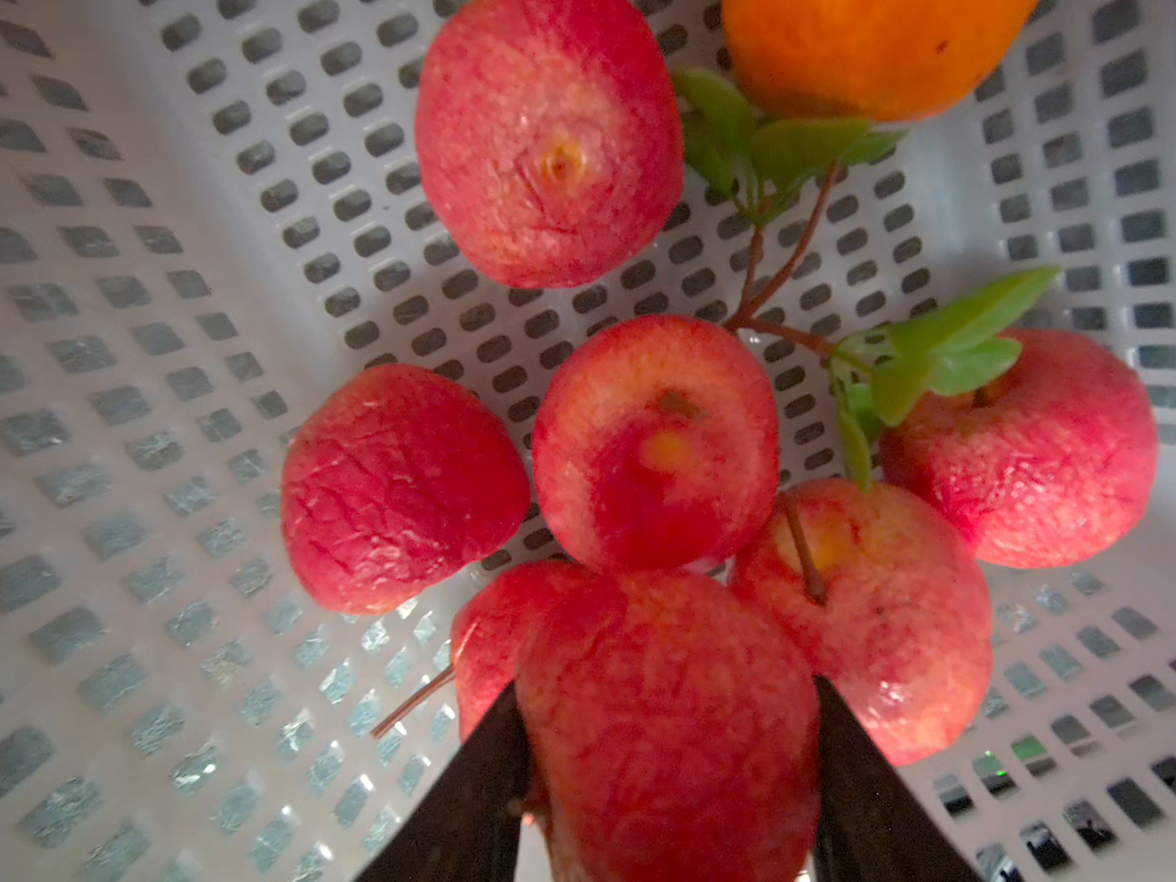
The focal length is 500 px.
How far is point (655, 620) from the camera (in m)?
0.080
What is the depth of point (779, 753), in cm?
7.2
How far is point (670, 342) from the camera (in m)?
0.102
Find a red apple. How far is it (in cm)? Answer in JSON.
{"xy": [405, 485], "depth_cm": 10.1}
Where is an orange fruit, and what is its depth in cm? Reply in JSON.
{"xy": [880, 59], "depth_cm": 8.9}
